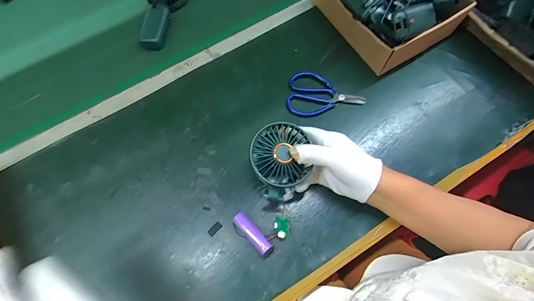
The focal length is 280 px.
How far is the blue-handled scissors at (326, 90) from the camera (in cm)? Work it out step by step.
Edges: (286, 99), (366, 98)
Actual size across the view ≈ 13.5 cm
Size in pixels = √((366 − 286)² + (99 − 98)²) = 80 px
Distance from the camera = focal length × actual size ÷ size in pixels = 280 × 13.5 ÷ 80 = 47.2 cm
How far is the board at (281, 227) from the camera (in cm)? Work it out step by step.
Edges: (282, 215), (282, 239)
Actual size across the view ≈ 3.3 cm
Size in pixels = 239 − 215 = 24 px
Distance from the camera = focal length × actual size ÷ size in pixels = 280 × 3.3 ÷ 24 = 38.5 cm
